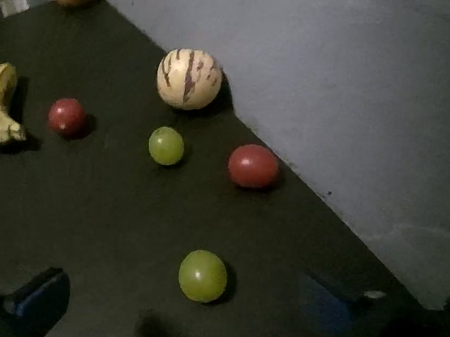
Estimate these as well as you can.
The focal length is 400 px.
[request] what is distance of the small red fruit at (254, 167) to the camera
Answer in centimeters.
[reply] Somewhere near 24.9 centimeters.
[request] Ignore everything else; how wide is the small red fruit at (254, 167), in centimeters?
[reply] About 3.2 centimeters.
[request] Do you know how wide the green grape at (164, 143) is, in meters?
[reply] Close to 0.024 meters.
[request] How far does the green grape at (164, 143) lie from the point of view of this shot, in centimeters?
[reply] The green grape at (164, 143) sits about 27.4 centimeters away.
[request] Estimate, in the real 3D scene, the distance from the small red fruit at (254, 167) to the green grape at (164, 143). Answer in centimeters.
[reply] Estimated: 6.4 centimeters.
